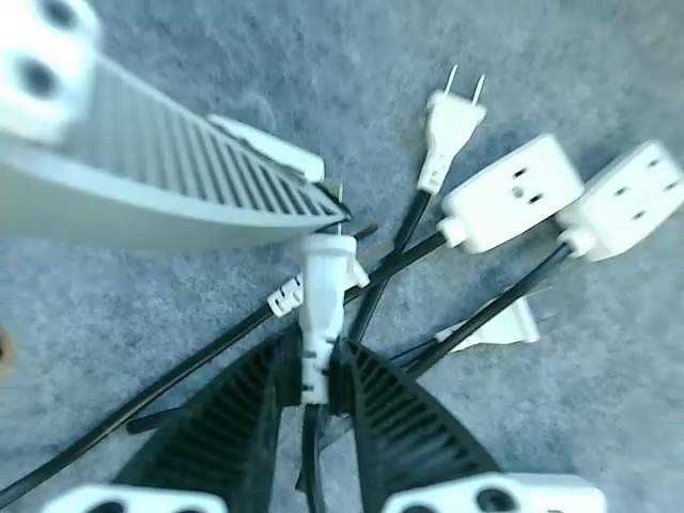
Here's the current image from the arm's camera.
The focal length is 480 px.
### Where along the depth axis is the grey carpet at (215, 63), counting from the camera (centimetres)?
Estimated at 20.0 centimetres.

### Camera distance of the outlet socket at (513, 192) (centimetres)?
The depth is 19.4 centimetres.

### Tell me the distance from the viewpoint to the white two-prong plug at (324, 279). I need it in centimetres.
Around 12.9 centimetres.

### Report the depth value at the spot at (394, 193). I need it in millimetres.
The spot at (394, 193) sits about 204 millimetres away.

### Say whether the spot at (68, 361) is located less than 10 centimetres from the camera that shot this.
No.

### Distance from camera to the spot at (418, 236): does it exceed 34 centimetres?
No.

